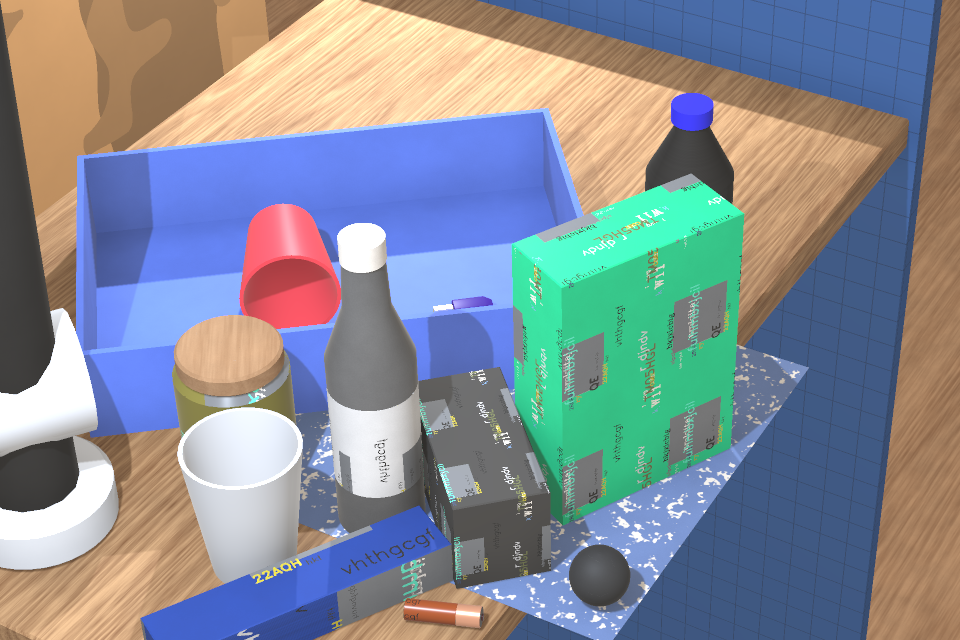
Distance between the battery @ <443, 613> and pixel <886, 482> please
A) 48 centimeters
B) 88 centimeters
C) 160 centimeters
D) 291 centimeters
C)
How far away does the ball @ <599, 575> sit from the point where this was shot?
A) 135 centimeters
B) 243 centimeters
A)
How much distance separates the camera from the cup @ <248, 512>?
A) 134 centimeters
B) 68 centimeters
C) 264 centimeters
A)
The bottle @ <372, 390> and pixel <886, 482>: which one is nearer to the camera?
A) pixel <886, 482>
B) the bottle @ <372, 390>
B)
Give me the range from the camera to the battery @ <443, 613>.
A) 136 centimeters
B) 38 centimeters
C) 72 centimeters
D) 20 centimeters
A)
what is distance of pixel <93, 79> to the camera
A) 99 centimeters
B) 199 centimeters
B)
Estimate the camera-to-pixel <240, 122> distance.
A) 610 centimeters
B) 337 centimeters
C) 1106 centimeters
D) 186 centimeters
D)
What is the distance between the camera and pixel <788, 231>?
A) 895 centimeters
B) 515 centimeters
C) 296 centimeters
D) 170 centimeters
D)
